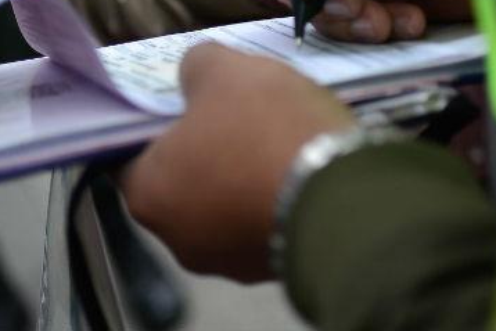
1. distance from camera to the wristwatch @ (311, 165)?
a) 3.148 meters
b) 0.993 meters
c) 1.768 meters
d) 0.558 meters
d) 0.558 meters
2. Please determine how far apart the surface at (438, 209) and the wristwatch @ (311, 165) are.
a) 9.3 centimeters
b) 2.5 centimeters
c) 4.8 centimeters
c) 4.8 centimeters
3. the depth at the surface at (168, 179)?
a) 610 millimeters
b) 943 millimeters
a) 610 millimeters
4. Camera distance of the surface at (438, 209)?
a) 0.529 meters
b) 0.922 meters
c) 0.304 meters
a) 0.529 meters
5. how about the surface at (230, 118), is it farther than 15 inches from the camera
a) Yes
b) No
a) Yes
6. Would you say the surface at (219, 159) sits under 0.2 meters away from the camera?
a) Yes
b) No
b) No
